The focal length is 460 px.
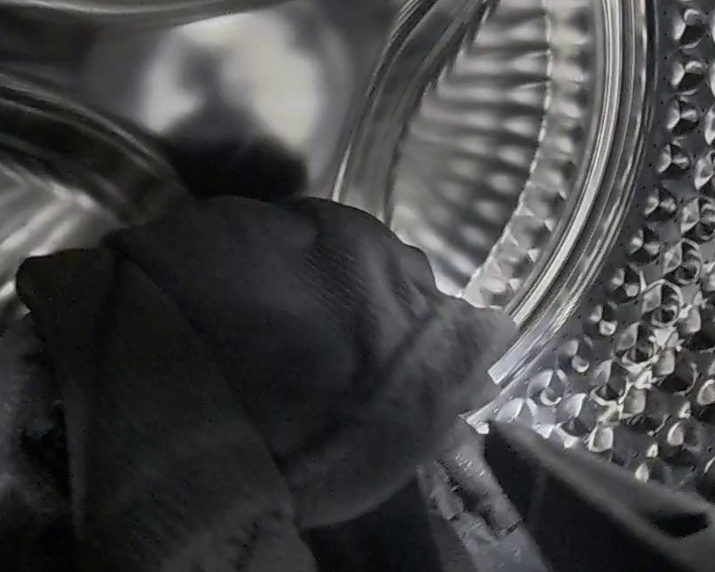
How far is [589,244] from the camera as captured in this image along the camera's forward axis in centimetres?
28.7

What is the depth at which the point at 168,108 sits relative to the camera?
0.149 metres

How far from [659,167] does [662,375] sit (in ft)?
0.377

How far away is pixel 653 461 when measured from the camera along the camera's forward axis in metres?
0.219

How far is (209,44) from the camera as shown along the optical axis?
0.465ft

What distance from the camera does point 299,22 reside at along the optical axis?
5.91 inches

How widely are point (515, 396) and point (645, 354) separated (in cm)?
8.4

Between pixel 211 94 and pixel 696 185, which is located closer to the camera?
pixel 211 94

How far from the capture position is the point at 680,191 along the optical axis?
0.758 ft

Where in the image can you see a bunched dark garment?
(224, 401)

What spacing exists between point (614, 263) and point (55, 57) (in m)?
0.312

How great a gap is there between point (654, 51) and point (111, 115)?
0.285 m

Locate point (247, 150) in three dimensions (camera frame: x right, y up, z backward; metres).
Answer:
(-0.041, 0.051, -0.165)

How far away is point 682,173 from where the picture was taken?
0.747ft

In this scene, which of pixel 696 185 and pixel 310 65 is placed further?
pixel 696 185

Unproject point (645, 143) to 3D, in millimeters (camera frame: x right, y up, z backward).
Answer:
(176, 77, -248)

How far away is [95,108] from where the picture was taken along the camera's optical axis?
0.141m
